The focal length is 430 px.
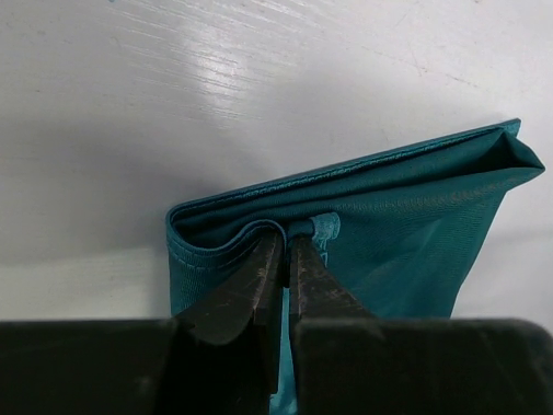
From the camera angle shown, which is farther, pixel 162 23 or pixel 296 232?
pixel 296 232

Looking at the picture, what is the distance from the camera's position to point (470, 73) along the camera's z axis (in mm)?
152

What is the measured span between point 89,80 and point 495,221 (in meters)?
0.227

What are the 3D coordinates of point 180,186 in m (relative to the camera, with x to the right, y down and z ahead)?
(-0.029, -0.006, 0.130)

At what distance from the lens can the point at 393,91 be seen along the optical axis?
5.56 inches

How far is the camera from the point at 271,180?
0.145 m

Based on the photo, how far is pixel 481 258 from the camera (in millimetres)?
271

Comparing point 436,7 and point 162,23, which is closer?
point 162,23

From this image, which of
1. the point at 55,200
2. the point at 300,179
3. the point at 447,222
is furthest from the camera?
the point at 447,222

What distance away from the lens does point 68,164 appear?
11.0cm

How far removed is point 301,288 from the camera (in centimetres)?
9.6

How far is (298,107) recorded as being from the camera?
0.129 metres

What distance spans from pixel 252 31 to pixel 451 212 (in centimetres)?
12.8

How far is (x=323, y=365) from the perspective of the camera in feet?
0.107

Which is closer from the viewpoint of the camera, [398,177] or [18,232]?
[18,232]

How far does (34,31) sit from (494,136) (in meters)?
0.169

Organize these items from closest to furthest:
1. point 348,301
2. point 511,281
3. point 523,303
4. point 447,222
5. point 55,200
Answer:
1. point 348,301
2. point 55,200
3. point 447,222
4. point 511,281
5. point 523,303

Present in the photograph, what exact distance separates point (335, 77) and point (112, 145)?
0.216 feet

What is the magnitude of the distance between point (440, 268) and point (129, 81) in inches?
7.20

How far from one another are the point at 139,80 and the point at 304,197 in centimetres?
7.0

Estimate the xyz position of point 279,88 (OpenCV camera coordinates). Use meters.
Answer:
(0.001, -0.034, 0.122)

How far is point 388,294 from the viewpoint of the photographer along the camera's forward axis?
22.4 cm

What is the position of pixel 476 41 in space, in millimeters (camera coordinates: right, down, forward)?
(69, -58, 142)
